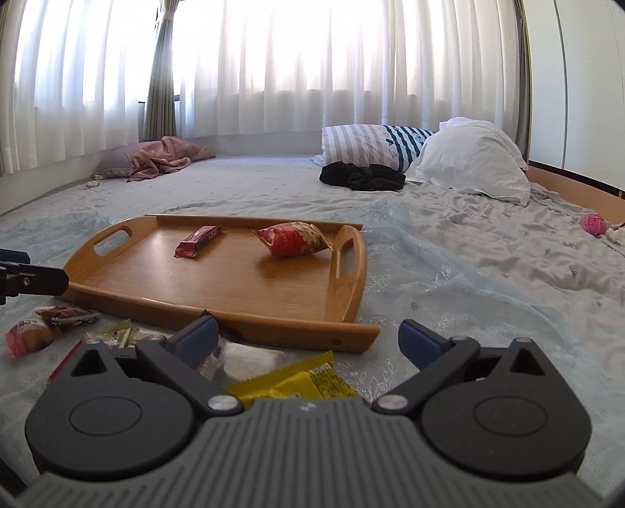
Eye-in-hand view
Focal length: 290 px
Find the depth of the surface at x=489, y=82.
around 133.3 cm

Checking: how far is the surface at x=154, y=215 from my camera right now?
around 46.4 cm

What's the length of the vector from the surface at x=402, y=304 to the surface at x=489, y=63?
around 187.9 cm

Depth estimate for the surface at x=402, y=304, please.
around 27.0 cm

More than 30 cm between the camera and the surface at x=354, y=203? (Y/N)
Y

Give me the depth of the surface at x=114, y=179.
around 112.5 cm

